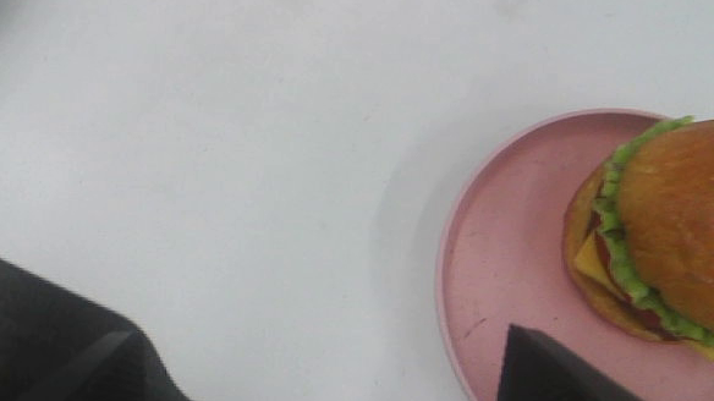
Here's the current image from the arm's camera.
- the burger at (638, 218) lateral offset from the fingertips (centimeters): right by 15.0
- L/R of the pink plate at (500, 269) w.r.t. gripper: right
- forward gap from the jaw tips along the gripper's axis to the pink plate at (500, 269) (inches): 8.4
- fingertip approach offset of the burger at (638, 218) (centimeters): 16.3
